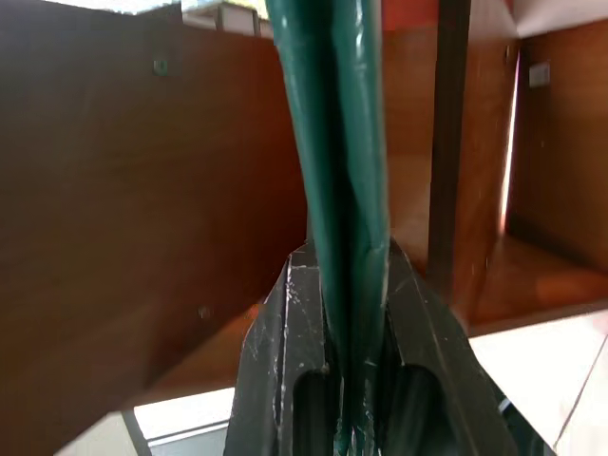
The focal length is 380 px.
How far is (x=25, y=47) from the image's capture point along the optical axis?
13.3cm

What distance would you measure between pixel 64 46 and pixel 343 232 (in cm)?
14.8

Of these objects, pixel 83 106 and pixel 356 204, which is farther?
pixel 83 106

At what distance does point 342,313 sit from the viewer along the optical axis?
64mm

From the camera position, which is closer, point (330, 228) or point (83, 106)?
point (330, 228)

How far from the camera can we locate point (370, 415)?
67mm

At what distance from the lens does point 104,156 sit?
0.16 m

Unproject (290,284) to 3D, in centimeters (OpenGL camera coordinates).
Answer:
(-0.3, -1.1, -7.4)

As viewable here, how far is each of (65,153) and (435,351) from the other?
15.2cm

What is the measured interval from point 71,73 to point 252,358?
0.472ft

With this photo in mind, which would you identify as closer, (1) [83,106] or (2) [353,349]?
(2) [353,349]

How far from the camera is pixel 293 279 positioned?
0.07 meters

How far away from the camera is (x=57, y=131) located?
0.14 meters

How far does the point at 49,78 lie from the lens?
0.14 meters

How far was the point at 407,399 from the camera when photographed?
61 millimetres

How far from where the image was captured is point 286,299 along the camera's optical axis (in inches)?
2.78

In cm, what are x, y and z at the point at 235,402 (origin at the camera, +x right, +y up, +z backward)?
(-1.1, -2.7, -5.9)

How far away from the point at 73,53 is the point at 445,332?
167 mm

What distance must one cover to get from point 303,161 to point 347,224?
1.2 cm

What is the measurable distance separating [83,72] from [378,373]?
0.16 m

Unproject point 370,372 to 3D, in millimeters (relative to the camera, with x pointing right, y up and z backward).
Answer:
(12, -25, -66)
